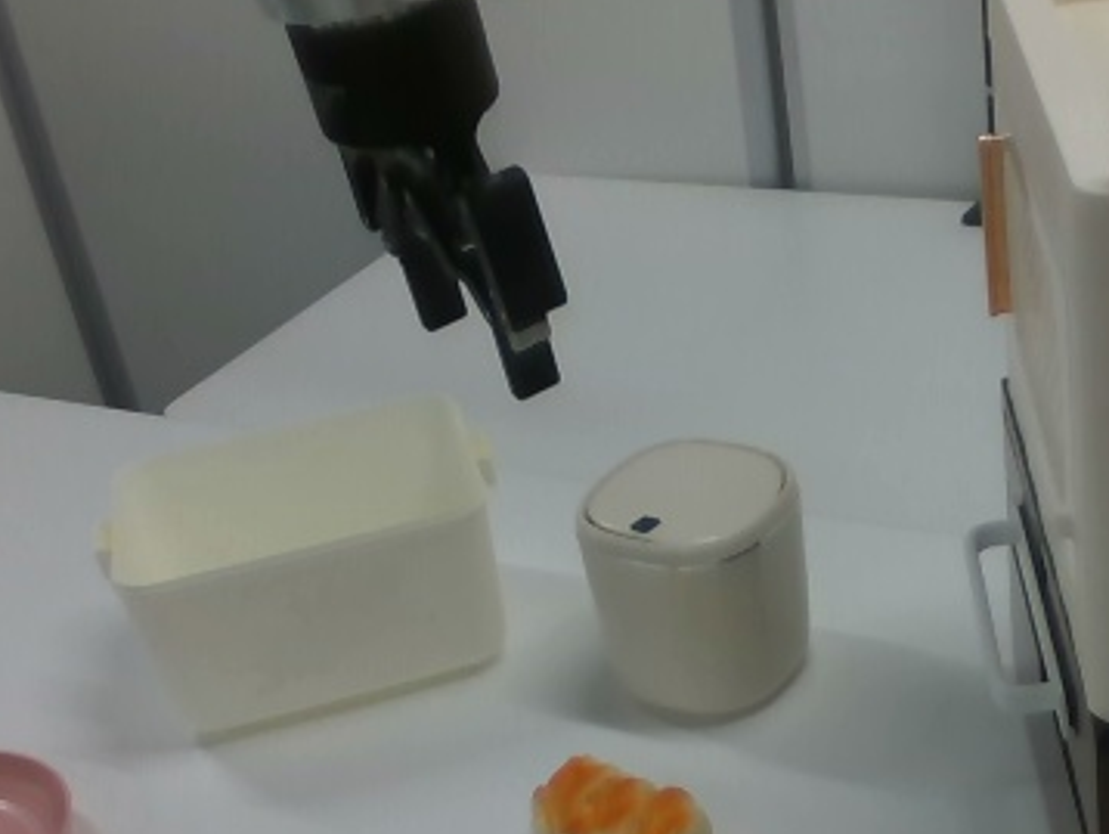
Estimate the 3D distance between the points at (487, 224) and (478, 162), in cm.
3.5
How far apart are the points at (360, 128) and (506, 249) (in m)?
0.074
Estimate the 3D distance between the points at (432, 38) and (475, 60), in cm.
2.4
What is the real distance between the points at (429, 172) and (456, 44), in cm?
5.2
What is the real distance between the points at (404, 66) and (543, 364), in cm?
13.4
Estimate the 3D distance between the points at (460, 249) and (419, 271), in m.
0.089
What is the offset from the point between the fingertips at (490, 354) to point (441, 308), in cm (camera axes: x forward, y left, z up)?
2.7, 2.6, 2.5
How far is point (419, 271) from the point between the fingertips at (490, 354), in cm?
5.3
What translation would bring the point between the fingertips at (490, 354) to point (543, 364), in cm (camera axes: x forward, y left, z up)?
-4.7, -2.8, -1.0
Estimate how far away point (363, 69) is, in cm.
72.0
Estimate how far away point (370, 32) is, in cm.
73.3
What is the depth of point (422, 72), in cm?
72.5
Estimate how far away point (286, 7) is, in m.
0.707
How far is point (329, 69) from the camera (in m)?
0.725
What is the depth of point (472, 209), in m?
0.728
